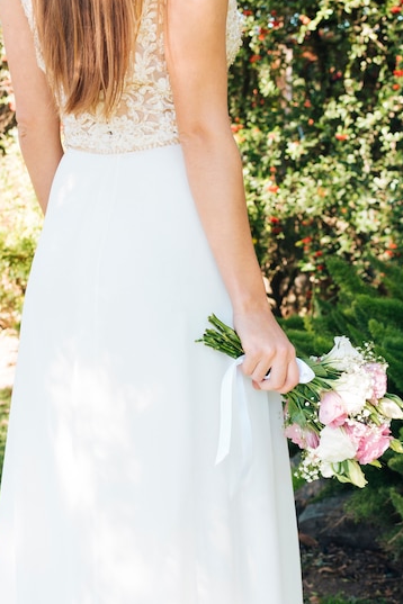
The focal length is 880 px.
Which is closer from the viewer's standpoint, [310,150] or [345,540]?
[345,540]

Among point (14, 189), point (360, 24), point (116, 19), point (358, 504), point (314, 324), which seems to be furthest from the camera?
point (14, 189)

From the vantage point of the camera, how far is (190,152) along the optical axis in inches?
68.3

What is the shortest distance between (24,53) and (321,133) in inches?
150

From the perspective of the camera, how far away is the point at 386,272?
416 cm

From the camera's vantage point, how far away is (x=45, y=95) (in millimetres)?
2048

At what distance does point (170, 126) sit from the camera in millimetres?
1824

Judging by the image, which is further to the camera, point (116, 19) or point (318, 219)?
point (318, 219)

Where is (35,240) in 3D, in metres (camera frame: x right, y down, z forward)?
(-1.28, -0.48, 6.81)

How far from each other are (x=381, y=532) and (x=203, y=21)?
2511 millimetres

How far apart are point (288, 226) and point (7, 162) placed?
2561 millimetres

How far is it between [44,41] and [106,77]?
0.17 m

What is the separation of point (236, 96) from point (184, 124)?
4.52 m

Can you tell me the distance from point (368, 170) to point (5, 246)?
2949mm

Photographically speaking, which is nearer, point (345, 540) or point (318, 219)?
point (345, 540)

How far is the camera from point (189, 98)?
5.49 feet

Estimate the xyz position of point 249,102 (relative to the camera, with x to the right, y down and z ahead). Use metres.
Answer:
(0.33, -1.36, 6.00)

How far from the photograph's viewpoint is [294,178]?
5.59 meters

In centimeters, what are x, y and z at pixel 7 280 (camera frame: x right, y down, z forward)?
(-154, -17, 702)

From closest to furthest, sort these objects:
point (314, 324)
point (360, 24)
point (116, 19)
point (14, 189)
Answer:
point (116, 19) → point (314, 324) → point (360, 24) → point (14, 189)

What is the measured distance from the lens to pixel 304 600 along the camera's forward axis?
335cm

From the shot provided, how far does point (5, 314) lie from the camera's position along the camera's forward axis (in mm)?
7179

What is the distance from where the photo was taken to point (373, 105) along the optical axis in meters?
5.52
